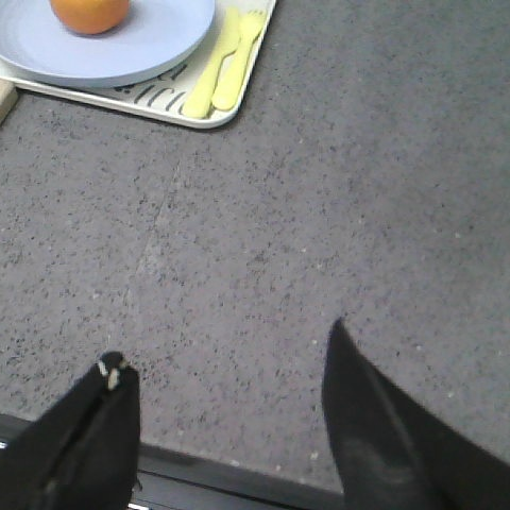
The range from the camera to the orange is 47 cm.
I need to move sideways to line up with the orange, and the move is 13 cm to the left.
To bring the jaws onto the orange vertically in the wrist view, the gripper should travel 10 cm up.
